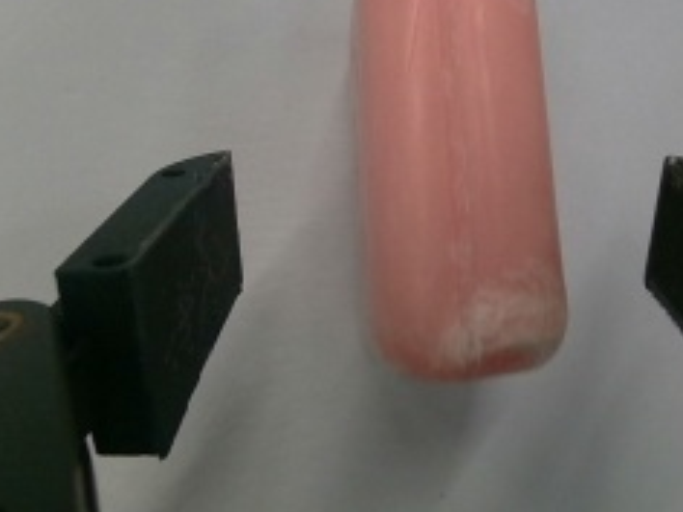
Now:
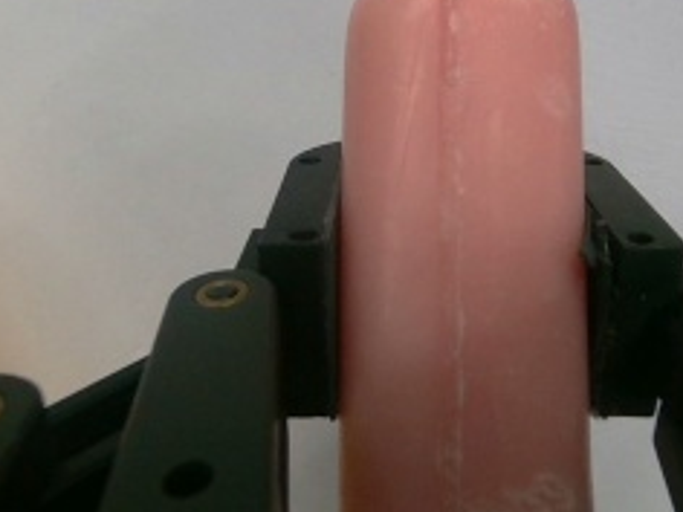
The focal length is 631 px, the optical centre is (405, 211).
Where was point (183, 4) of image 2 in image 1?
out of view
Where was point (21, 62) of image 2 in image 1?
out of view
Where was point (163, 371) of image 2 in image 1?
on the gripper
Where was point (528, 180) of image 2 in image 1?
moved
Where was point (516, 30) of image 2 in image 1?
moved
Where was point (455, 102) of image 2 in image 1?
moved
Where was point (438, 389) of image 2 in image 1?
moved
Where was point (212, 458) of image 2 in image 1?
on the gripper
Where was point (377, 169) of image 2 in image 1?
moved
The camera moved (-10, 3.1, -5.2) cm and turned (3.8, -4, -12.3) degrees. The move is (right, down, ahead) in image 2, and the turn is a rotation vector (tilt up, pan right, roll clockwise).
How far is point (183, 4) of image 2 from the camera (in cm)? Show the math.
Same point in image 1: out of view, so can't triangulate
Depth by eye ≈ 19.1 cm
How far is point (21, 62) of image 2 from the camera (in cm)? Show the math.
Same point in image 1: out of view, so can't triangulate
Depth by eye ≈ 18.2 cm
